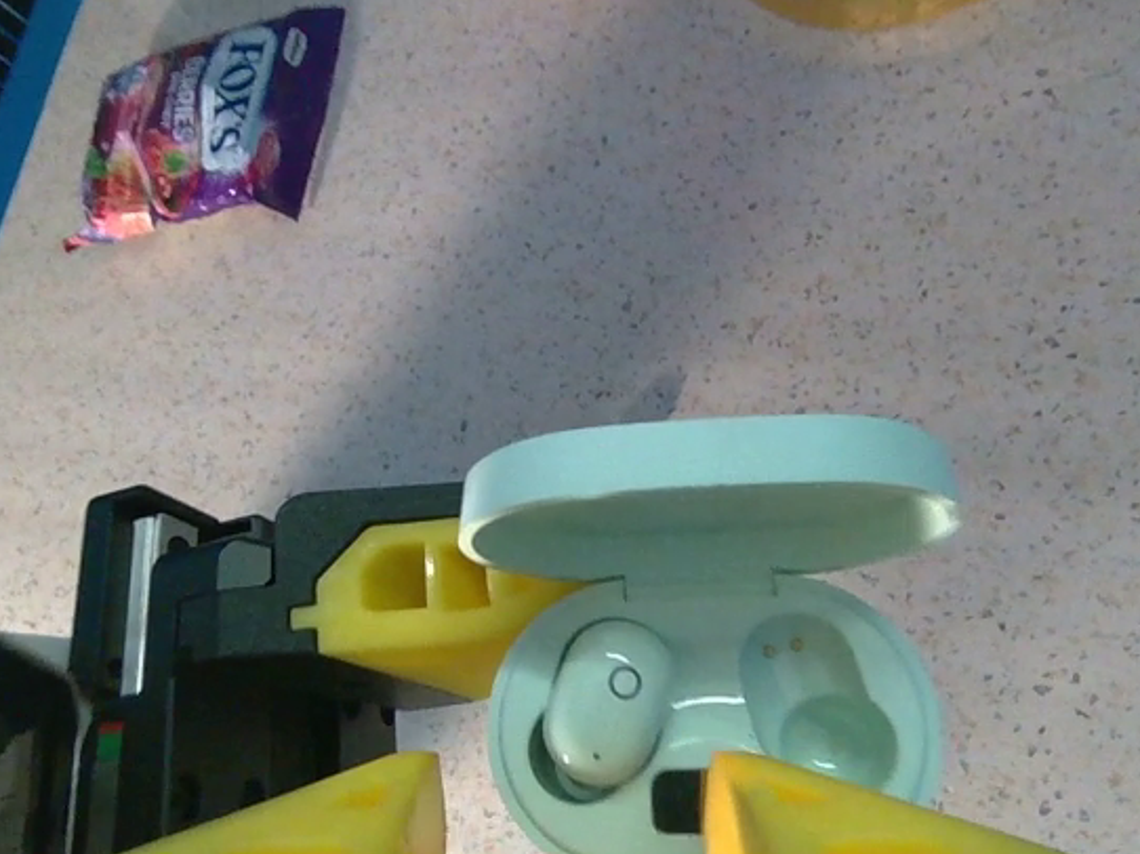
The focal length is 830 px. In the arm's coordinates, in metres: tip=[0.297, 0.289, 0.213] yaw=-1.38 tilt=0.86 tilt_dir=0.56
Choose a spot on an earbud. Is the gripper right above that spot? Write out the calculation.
Earbud: pixel (613, 682)
Going straight down, the gripper lands at: (617, 792)
Offset right in the picture ≈ 0.001 m
Offset up in the picture ≈ 0.013 m
Picture right, in the arm's axes = (cos(yaw), sin(yaw)) = (cos(-1.38), sin(-1.38)) = (0.190, -0.982)
Picture up, in the arm's axes = (-sin(yaw), cos(yaw)) = (0.982, 0.190)
Move = offset right × picture right + offset up × picture up = 0.001 × (0.190, -0.982) + 0.013 × (0.982, 0.190) = (0.013, 0.001) m
Target = tip + move = (0.297, 0.289) + (0.013, 0.001) = (0.310, 0.290) m
Distance to move = √(0.013² + 0.001²) = 0.013 m
Lined up (within 0.02 m)? 0.013 < 0.02, so yes
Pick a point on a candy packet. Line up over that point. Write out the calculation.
Candy packet: pixel (207, 129)
Going straight down, the gripper lands at: (617, 792)
Offset right in the picture ≈ -0.268 m
Offset up in the picture ≈ 0.318 m
Picture right, in the arm's axes = (cos(yaw), sin(yaw)) = (cos(-1.38), sin(-1.38)) = (0.190, -0.982)
Picture up, in the arm's axes = (-sin(yaw), cos(yaw)) = (0.982, 0.190)
Move = offset right × picture right + offset up × picture up = -0.268 × (0.190, -0.982) + 0.318 × (0.982, 0.190) = (0.261, 0.324) m
Target = tip + move = (0.297, 0.289) + (0.261, 0.324) = (0.558, 0.613) m
Distance to move = √(0.261² + 0.324²) = 0.416 m
Lined up before moving (within 0.02 m)? 0.416 ≥ 0.02, so no
